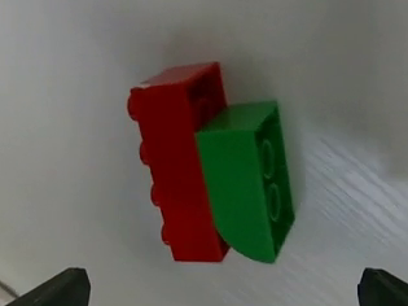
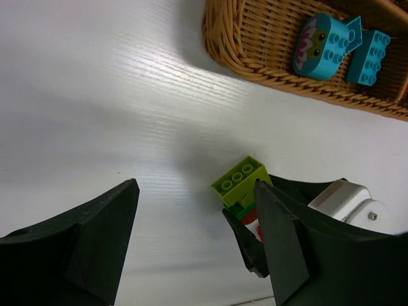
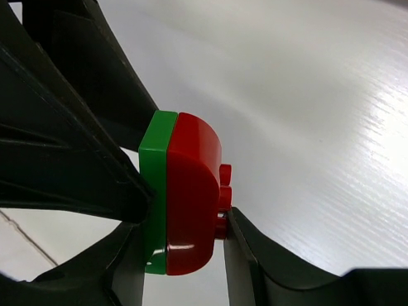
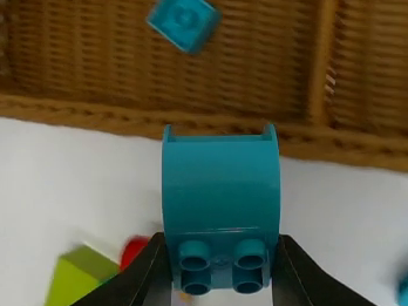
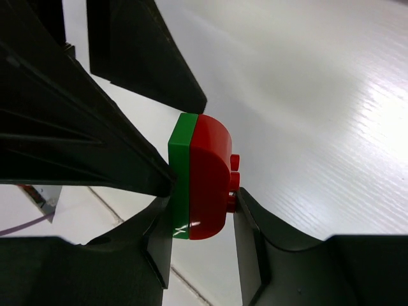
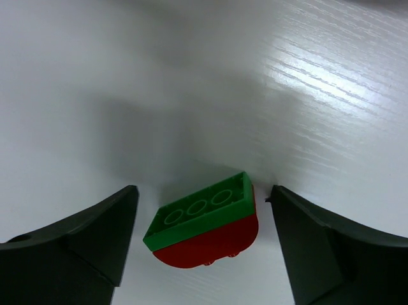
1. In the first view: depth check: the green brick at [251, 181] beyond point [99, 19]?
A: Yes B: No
B: No
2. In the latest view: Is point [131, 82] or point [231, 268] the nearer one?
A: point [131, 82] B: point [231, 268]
A: point [131, 82]
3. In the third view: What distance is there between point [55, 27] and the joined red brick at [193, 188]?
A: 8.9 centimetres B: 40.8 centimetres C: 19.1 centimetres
A: 8.9 centimetres
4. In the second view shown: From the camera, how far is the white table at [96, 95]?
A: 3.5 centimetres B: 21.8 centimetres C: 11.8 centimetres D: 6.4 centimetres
B: 21.8 centimetres
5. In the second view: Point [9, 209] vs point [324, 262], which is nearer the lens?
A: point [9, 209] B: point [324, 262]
B: point [324, 262]
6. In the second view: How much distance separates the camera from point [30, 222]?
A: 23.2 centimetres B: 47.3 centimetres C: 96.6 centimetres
A: 23.2 centimetres
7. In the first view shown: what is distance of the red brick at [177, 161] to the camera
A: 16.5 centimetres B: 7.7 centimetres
A: 16.5 centimetres
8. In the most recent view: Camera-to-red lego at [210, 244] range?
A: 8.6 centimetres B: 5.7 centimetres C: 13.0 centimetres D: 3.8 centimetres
C: 13.0 centimetres
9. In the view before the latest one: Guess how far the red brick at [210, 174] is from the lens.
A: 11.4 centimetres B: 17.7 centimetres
A: 11.4 centimetres
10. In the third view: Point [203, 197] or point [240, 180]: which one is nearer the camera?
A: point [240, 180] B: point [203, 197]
B: point [203, 197]
